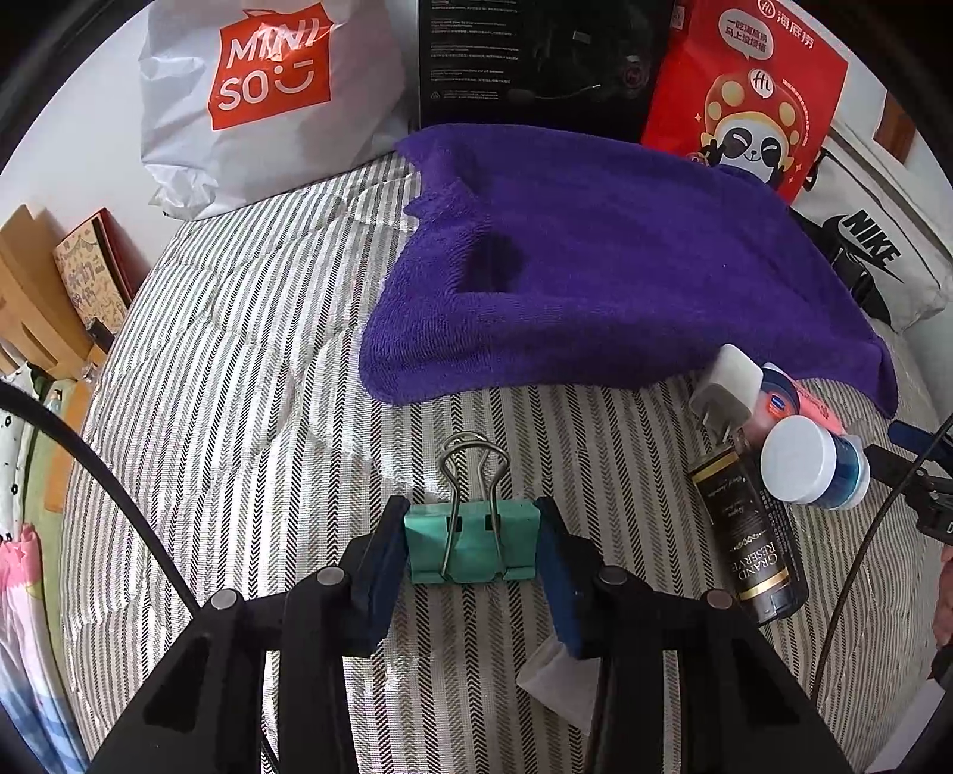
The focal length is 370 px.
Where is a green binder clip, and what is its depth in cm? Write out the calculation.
Position in the image: (458, 541)
Endpoints: (410, 508), (534, 506)
Size in the image = √((534 − 410)² + (508 − 506)²) = 124 px
Actual size ≈ 3.9 cm
Distance = focal length × actual size ÷ size in the image = 370 × 3.9 ÷ 124 = 11.6 cm
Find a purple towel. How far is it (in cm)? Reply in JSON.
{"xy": [560, 256], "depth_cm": 18.2}
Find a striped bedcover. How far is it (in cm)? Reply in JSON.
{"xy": [233, 415], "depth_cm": 13.9}
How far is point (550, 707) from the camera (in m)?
0.090
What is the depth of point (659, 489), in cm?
13.0
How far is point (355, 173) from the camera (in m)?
0.241
